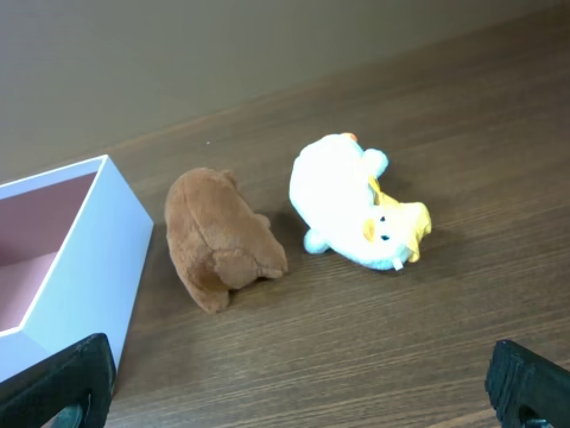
the white plush duck offset left or right of the jaws:
46 mm to the right
forward gap from the fingertips along the gripper's pointing direction to the white plush duck:
177 mm
